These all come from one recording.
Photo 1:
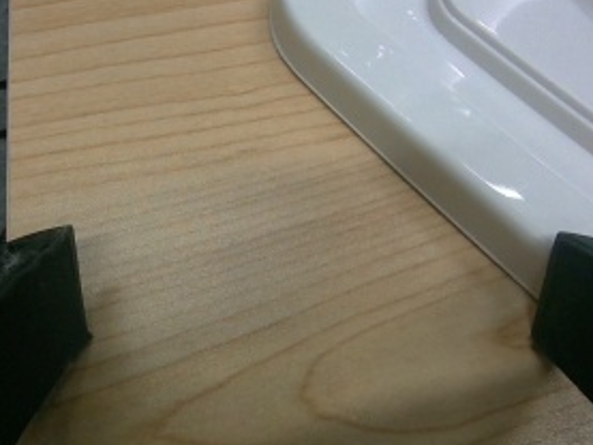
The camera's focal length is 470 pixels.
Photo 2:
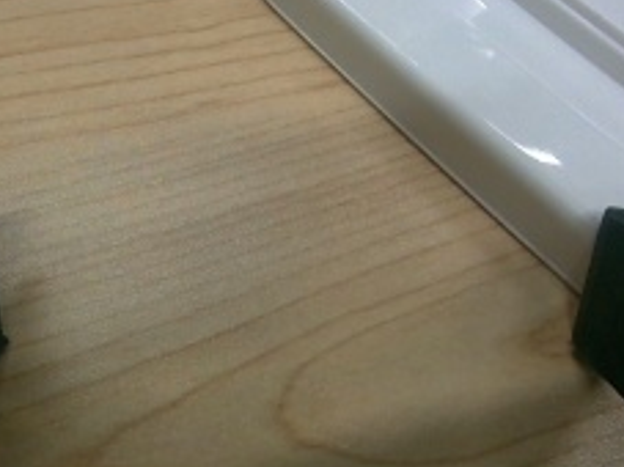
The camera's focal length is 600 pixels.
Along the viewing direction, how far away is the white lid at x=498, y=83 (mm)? 110 mm
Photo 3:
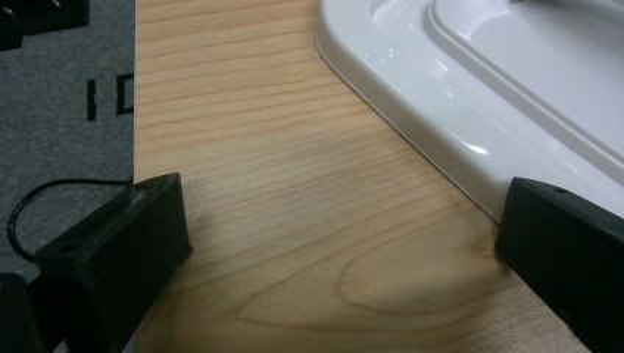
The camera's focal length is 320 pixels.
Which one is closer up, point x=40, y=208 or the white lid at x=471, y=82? The white lid at x=471, y=82
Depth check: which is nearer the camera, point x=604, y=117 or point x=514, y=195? Point x=514, y=195
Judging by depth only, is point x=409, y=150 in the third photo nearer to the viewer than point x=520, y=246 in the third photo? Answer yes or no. No
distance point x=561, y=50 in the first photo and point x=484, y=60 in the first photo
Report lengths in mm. 26 mm
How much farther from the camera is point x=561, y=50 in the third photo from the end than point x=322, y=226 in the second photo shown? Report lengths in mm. 30 mm
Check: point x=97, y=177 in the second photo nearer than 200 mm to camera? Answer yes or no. Yes
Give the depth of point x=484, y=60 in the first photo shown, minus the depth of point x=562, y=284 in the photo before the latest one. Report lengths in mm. 21 mm
